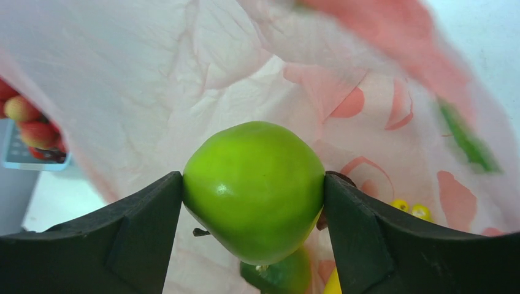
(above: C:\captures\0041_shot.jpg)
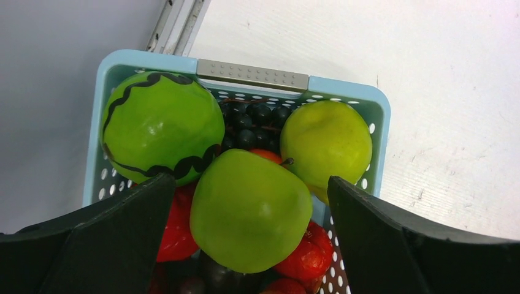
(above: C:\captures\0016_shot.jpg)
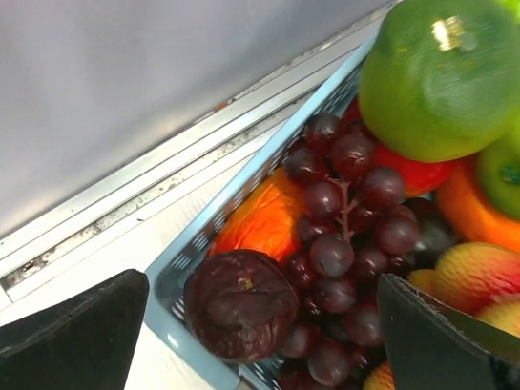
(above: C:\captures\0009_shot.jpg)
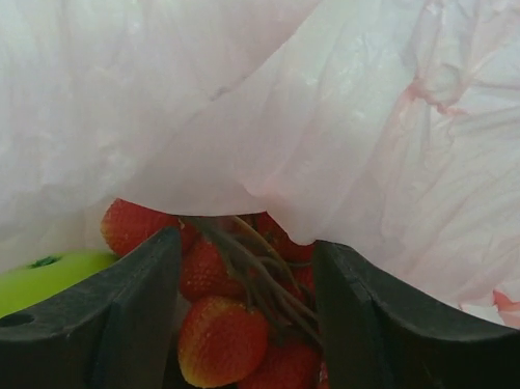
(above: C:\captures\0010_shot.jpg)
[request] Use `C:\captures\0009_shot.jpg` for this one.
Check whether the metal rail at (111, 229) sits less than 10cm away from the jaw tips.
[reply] No.
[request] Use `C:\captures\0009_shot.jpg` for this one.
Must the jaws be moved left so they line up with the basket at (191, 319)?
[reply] Yes.
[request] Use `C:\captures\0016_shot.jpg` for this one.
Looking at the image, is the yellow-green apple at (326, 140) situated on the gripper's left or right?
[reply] Right.
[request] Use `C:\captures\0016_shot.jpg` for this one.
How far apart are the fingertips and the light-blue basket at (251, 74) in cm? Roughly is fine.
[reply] The fingertips are 8cm from the light-blue basket at (251, 74).
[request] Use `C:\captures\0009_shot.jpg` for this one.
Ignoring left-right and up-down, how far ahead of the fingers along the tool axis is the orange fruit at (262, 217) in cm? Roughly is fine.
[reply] Around 6cm forward.
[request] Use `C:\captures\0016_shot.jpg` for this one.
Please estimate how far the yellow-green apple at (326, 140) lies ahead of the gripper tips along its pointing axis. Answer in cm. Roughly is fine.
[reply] Approximately 4cm.
